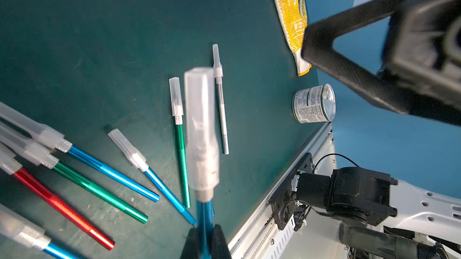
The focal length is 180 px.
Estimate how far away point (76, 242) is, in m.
0.15
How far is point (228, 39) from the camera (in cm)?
26.7
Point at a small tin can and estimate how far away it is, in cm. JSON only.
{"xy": [314, 100], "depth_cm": 37.1}
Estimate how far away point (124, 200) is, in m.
0.17
